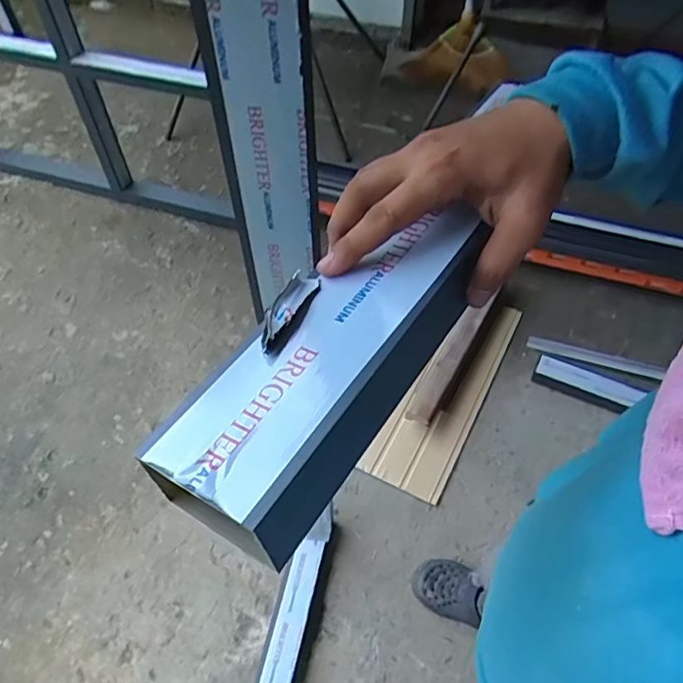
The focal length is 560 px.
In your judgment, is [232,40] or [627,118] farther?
[232,40]

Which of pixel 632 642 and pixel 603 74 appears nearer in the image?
pixel 632 642

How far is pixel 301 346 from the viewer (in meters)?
0.290

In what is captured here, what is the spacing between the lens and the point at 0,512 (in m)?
1.445

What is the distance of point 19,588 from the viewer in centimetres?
134.0

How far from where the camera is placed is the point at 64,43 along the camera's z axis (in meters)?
1.731

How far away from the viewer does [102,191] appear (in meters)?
2.196

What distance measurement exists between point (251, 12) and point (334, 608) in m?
1.244

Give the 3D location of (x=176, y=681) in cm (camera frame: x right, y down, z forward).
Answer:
(-35.8, 73.7, 122.3)

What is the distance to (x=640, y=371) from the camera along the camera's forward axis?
1.596 metres

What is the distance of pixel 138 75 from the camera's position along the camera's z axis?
1693 millimetres

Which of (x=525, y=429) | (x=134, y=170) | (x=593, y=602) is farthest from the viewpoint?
(x=134, y=170)

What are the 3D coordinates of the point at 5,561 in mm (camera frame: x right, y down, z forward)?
(-821, 538, 1380)

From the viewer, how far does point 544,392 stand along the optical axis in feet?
5.223

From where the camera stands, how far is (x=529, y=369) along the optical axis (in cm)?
165.4

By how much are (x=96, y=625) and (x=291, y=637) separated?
0.455m

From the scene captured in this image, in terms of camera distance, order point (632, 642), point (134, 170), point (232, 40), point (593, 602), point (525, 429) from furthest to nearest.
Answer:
point (134, 170) > point (525, 429) > point (232, 40) > point (593, 602) > point (632, 642)

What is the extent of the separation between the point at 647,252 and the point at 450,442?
78.6 centimetres

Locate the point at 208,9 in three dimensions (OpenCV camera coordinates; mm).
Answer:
(-92, -230, 392)

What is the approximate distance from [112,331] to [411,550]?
1.121 meters

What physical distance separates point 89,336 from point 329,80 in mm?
1445

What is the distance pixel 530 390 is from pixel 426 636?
27.79 inches

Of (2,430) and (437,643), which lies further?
(2,430)
